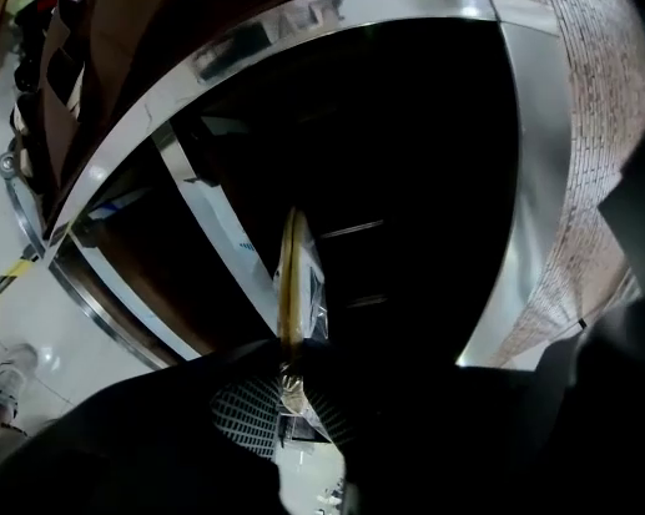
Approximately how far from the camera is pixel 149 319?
9.73 inches

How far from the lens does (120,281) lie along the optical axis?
195 mm

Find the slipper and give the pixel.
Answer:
(293, 271)

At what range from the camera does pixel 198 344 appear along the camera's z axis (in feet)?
1.113

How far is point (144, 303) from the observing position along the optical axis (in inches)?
9.09
